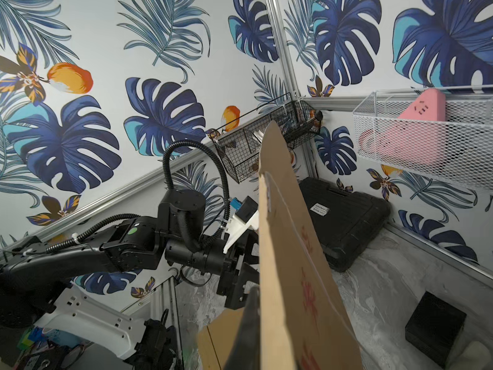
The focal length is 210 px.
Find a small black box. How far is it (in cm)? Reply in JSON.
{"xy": [435, 324], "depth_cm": 41.9}
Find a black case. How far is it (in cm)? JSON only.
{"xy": [353, 221], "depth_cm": 66.0}
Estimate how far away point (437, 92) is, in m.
0.38
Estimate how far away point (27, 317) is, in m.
0.36
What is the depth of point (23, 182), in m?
0.55
